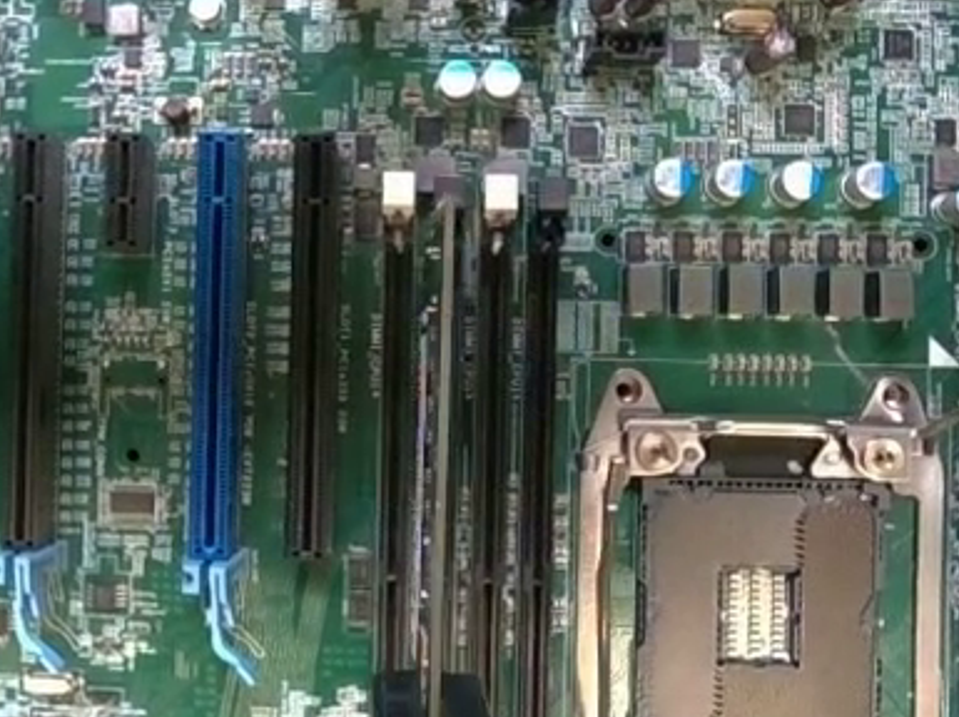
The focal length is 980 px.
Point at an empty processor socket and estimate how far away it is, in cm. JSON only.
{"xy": [763, 598], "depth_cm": 20.8}
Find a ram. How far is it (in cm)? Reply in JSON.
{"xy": [444, 446], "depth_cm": 20.9}
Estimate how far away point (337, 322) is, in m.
0.212
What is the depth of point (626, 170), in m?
0.212
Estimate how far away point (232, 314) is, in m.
0.210
